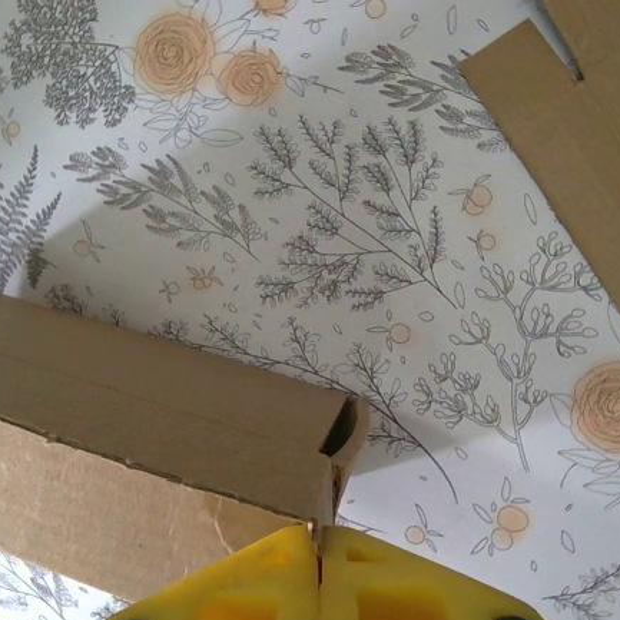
Question: Suppose you stand behind the camera facing the same way. Which shoulder, right or left, is the cardboard at [109, 454] closer to?
Answer: left

Question: Which side of the cardboard at [109, 454] do I nudge, right or left, so it ends up farther from the middle of the image?
Answer: right

